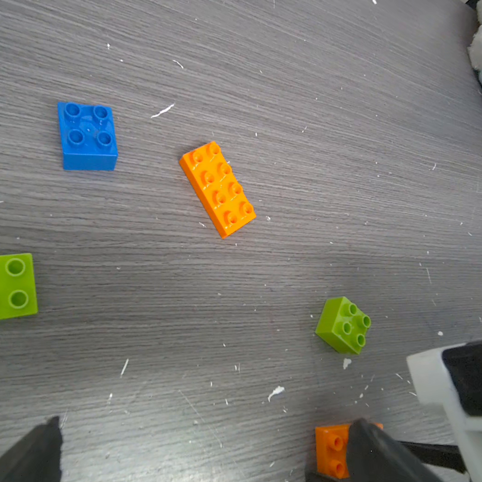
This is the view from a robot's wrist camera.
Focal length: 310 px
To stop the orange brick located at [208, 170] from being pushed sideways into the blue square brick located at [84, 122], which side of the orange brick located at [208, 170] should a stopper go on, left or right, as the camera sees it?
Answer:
Left
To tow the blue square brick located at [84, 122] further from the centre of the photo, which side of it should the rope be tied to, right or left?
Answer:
Left
